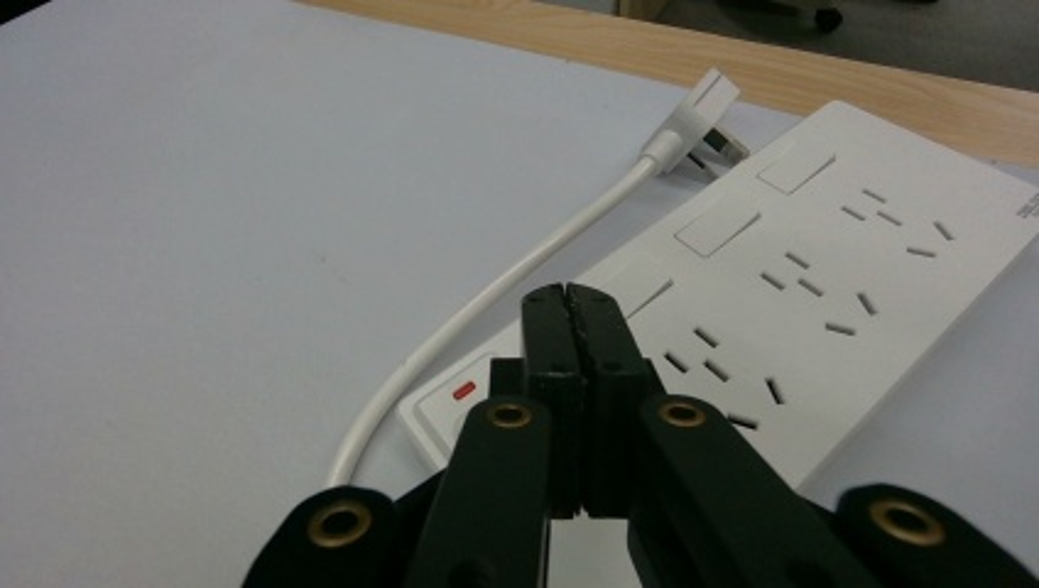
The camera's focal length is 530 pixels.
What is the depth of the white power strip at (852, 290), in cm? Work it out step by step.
Real span: about 8.5 cm
Opposite edges: (733, 170), (918, 356)
Span in pixels = sqrt((918 - 733)^2 + (356 - 170)^2) = 262 px
Depth = focal length * real span / span in pixels = 530 * 8.5 / 262 = 17.2 cm
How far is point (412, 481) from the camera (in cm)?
16.0
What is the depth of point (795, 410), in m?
0.14
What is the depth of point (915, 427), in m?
0.16
